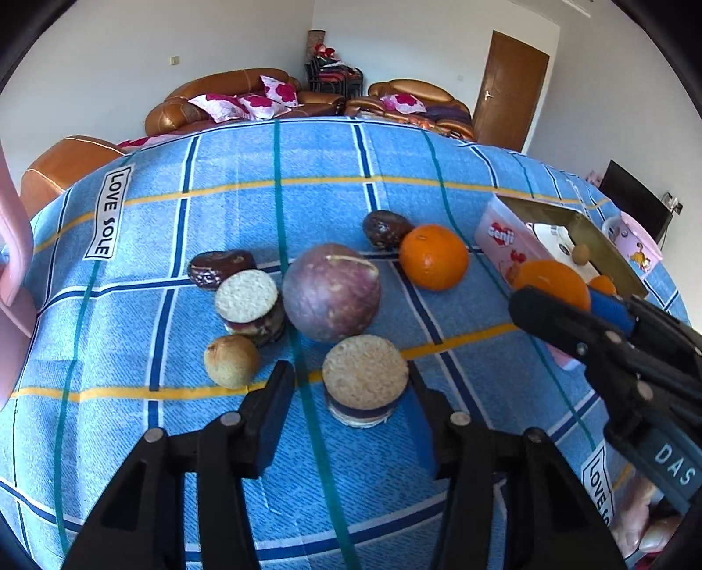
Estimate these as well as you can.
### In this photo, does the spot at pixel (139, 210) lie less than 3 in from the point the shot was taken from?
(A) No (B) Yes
(A) No

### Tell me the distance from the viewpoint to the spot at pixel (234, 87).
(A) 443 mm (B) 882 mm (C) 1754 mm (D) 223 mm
(C) 1754 mm

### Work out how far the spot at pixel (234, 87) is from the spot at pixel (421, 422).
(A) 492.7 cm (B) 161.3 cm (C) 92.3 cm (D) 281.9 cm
(D) 281.9 cm

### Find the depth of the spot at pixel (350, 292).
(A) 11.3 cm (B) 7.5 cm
(A) 11.3 cm

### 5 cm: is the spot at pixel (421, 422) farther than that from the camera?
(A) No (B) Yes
(B) Yes

